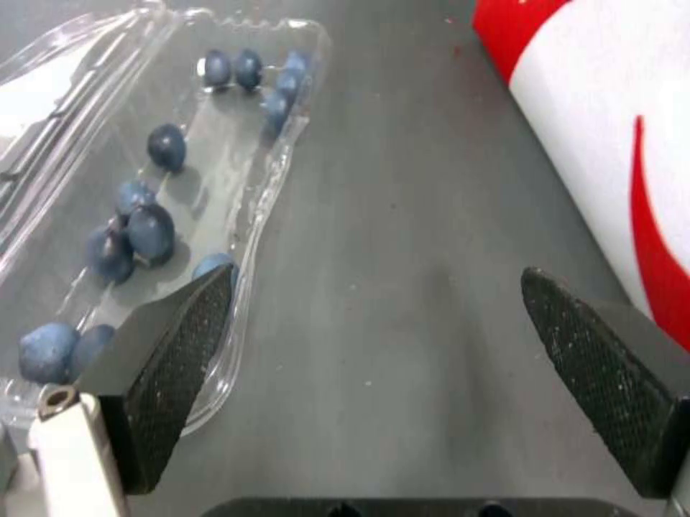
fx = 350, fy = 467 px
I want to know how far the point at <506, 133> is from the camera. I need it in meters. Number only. 0.22
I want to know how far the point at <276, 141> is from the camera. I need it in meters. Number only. 0.21
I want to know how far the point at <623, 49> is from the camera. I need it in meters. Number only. 0.13
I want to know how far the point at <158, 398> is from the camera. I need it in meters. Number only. 0.08
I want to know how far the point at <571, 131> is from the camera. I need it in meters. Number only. 0.17
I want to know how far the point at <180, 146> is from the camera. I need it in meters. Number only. 0.19
